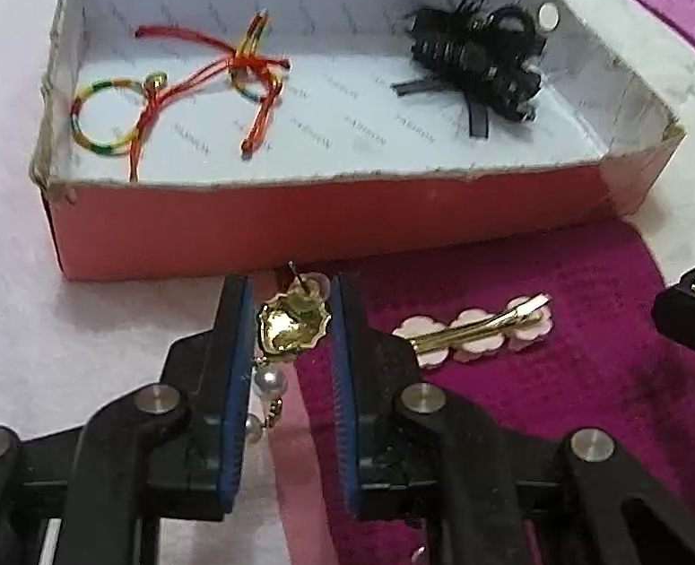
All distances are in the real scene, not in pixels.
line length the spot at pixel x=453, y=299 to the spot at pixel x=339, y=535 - 3.6 in
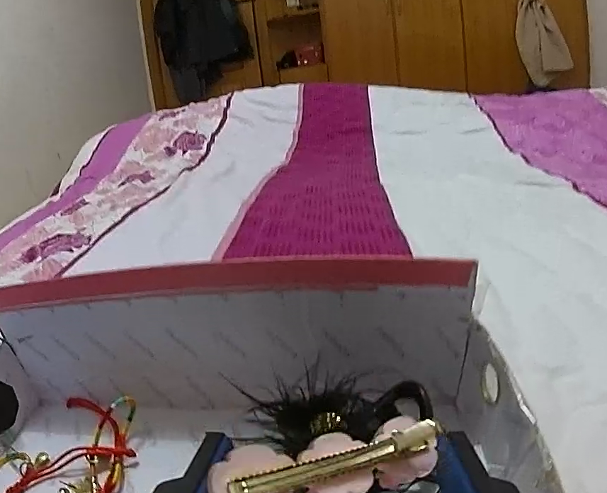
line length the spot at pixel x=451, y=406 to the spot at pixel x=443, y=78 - 96.2 in
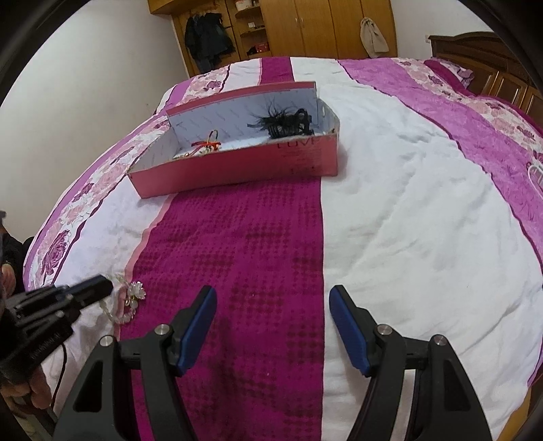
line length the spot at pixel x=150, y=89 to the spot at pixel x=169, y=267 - 105.7 in
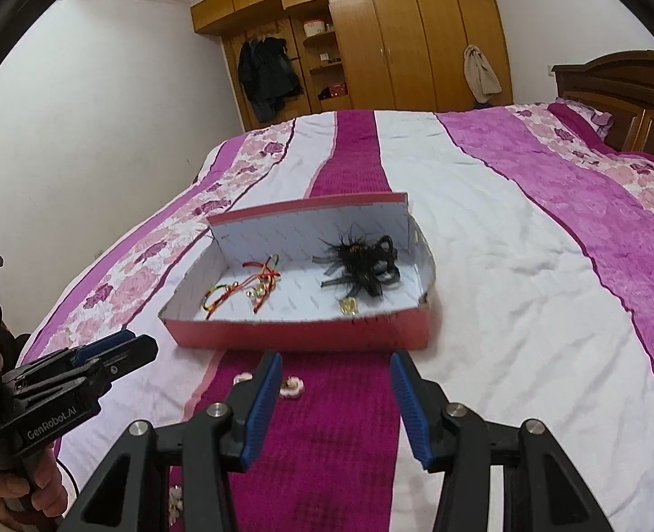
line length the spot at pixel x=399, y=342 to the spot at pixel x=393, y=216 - 6.2 in
